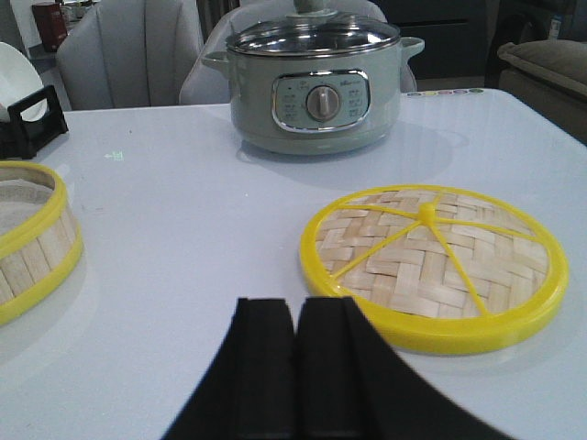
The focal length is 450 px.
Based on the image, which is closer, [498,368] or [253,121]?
[498,368]

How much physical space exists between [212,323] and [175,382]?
0.188ft

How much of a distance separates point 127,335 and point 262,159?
1.109ft

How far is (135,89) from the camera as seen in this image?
59.78 inches

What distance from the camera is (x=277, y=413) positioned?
7.6 centimetres

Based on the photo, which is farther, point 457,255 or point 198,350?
point 457,255

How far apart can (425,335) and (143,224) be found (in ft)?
1.052

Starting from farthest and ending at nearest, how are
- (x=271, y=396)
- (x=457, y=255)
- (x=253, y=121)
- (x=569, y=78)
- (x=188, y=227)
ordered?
(x=569, y=78) > (x=253, y=121) > (x=188, y=227) > (x=457, y=255) > (x=271, y=396)

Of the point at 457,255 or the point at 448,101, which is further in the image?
the point at 448,101

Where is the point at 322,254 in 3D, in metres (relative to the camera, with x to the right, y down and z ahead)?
(0.027, 0.039, 0.388)

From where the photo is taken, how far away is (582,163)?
561 mm

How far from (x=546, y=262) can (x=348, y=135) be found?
285mm

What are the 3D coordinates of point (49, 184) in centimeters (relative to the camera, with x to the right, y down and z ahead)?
(-24.7, -2.5, 46.7)

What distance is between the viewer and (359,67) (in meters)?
0.544

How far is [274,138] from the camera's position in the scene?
58.7 cm

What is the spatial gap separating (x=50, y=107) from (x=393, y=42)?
541 millimetres

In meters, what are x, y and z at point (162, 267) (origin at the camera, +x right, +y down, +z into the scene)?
(-0.119, 0.054, 0.424)

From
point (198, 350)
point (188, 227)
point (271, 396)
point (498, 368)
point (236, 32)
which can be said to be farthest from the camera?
point (236, 32)

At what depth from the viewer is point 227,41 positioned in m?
0.630

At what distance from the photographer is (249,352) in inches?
3.60

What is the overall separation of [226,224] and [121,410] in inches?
8.86

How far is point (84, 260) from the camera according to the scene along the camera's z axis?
43.9cm

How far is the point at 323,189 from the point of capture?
541 mm
